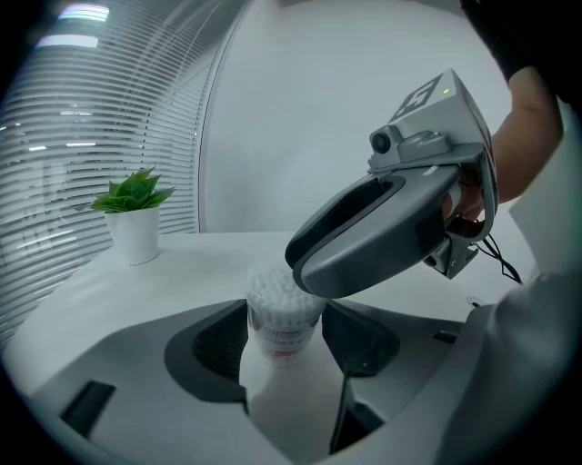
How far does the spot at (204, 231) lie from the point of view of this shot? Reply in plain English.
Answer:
Somewhere near 589 mm.
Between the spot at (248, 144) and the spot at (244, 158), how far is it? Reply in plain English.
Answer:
66 mm
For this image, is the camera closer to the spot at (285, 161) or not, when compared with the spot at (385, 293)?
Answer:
no
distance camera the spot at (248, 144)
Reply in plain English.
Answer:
Estimated at 538 mm.
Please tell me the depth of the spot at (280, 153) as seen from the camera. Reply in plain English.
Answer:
Approximately 559 mm.
